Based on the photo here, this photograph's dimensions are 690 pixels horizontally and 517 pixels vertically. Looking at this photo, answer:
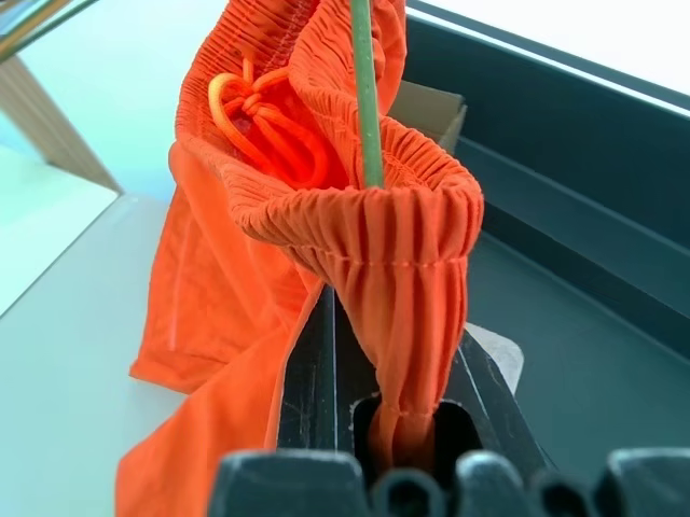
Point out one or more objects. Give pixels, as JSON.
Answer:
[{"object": "thin green wire hanger", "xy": [366, 97]}, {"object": "cardboard box", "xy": [433, 108]}]

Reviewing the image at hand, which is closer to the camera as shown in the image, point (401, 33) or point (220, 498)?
point (220, 498)

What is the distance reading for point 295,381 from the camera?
0.205 feet

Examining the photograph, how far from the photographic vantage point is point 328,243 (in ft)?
0.198

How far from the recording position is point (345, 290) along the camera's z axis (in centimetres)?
6.1

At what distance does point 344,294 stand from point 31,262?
460 mm

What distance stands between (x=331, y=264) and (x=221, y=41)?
0.120 m

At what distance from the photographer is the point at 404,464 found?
0.060 m

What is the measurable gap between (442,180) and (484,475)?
4.1cm

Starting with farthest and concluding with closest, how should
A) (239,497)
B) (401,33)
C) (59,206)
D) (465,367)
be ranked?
(59,206) → (401,33) → (465,367) → (239,497)

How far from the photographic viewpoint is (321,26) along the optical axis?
0.118 metres

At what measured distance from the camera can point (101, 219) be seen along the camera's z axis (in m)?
0.441

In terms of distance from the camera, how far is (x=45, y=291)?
386 mm

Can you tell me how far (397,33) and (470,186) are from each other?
0.091 meters

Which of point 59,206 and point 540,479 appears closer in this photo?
point 540,479

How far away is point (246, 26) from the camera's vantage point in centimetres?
14.4

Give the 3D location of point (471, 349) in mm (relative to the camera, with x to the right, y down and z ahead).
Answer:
(22, 15, 70)

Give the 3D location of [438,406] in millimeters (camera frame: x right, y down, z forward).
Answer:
(14, 21, 60)
